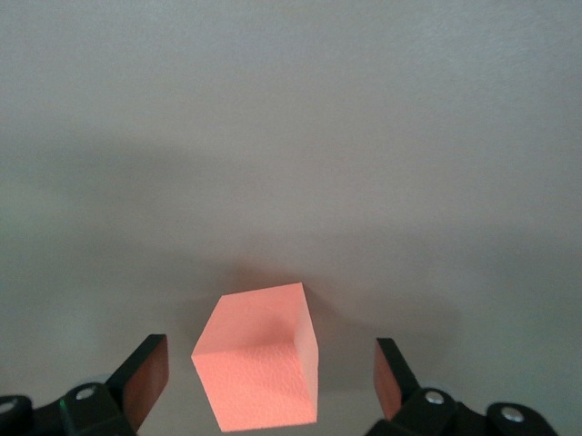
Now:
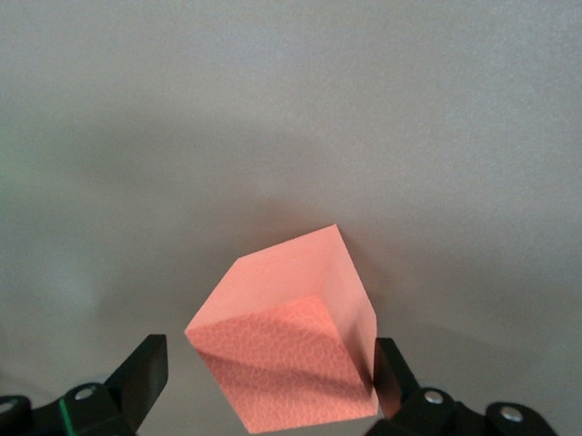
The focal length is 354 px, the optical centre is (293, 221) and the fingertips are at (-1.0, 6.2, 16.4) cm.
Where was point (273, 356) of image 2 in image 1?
[254, 379]
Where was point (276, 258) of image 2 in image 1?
[257, 304]
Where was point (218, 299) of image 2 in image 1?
[214, 331]
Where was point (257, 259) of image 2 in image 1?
[240, 300]
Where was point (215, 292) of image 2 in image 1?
[209, 324]
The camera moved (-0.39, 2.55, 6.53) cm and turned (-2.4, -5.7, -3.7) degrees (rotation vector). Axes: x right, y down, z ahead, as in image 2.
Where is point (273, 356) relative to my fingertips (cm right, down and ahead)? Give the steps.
Same point in image 1: (254, 379)
Lens distortion: small
Corrected for the turn = (254, 379) rotated by (2.4, 5.7, 3.7) degrees = (280, 359)
Shift in x = 280 − 273 = 7 px, too small to triangulate
Estimated depth ≈ 13.1 cm
Right of the camera = (x − centre x) × depth / focal length = (273 − 293) × 13.1 / 354 = -0.7 cm
Down from the camera = (y − centre y) × depth / focal length = (356 − 221) × 13.1 / 354 = 5.0 cm
From the fingertips = (right, down, depth) − fingertips = (-0.7, 5.0, 13.1) − (-1.0, 6.2, 16.4) = (0.3, -1.2, -3.3) cm
Is that point where the fingertips would close? maybe
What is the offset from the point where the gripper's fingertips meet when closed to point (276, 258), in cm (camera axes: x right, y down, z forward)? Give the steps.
Same point in image 1: (257, 304)
Lens distortion: small
Corrected for the turn = (257, 304) rotated by (2.4, 5.7, 3.7) degrees = (288, 287)
Shift in y = 287 − 258 = 29 px
Pixels from centre = 287 − 221 = 66 px
Depth = (focal length × move down − pixels from centre × move ahead) / shift = (354 × 2.55 − 66 × 6.53) / 29 = (902.7 − 430.98) / 29 = 471.72 / 29 = 16.3 cm
Right of the camera = (x − centre x) × depth / focal length = (276 − 293) × 16.3 / 354 = -0.8 cm
Down from the camera = (y − centre y) × depth / focal length = (258 − 221) × 16.3 / 354 = 1.7 cm
From the fingertips = (right, down, depth) − fingertips = (-0.8, 1.7, 16.3) − (-1.0, 6.2, 16.4) = (0.2, -4.5, -0.1) cm
Is that point where the fingertips would close? no
